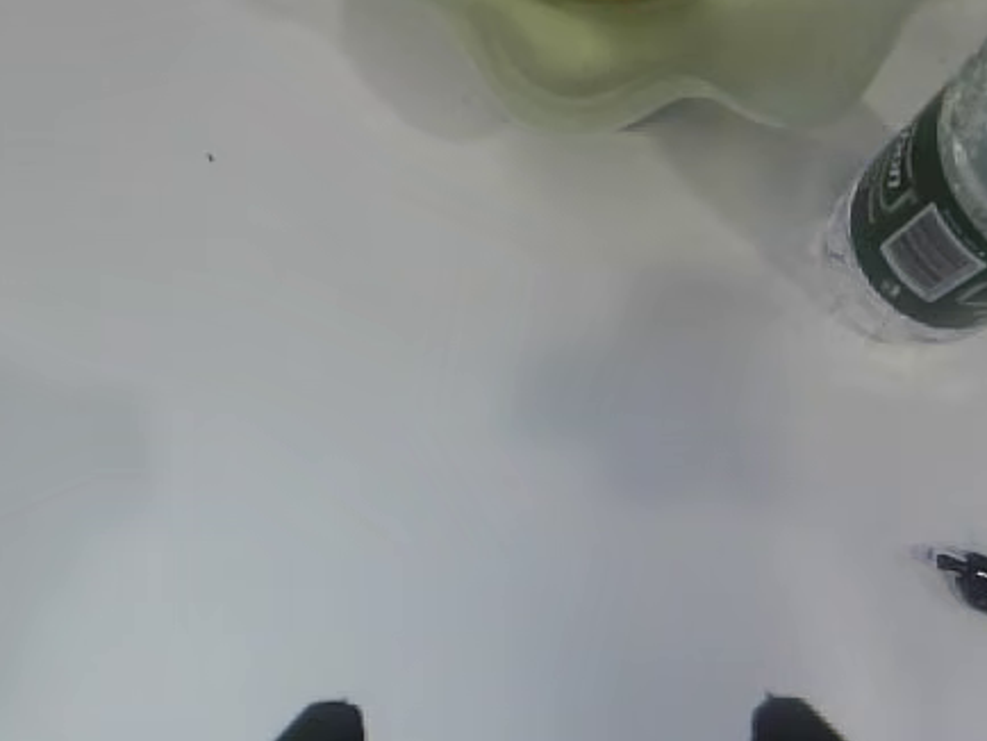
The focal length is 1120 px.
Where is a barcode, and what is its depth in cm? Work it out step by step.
Location: (933, 262)
Edges: (904, 228), (956, 287)
Size in pixels = sqrt((956 - 904)^2 + (287 - 228)^2) = 79 px
Real size ≈ 2.1 cm
Distance from the camera = focal length * real size / size in pixels = 1120 * 2.1 / 79 = 29.8 cm
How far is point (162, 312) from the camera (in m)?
0.327
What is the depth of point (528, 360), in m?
0.337
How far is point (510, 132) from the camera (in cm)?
34.9
